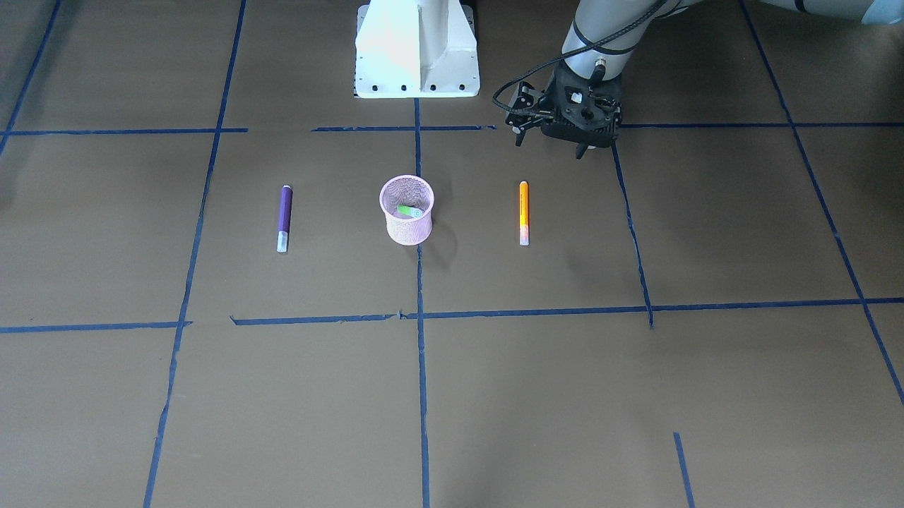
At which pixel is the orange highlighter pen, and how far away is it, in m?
(524, 187), 0.941 m
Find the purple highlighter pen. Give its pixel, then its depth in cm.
(285, 204), 90.1 cm
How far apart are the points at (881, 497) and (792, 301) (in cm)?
32.0
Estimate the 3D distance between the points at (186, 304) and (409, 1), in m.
0.667
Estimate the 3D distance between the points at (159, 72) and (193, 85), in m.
0.080
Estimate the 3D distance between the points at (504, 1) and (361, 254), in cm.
71.9
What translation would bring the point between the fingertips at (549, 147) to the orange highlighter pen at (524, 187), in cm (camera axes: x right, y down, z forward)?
-0.5, 2.7, 21.9
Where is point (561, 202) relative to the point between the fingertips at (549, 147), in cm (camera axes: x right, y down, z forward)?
6.5, 5.7, 21.5
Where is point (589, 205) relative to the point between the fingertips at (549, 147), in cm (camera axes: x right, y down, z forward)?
12.0, 6.2, 21.8
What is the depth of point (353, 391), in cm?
78.1
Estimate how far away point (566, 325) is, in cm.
84.1
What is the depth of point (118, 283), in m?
0.836
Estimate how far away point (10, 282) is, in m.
0.818
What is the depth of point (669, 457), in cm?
75.5
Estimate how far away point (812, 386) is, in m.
0.813
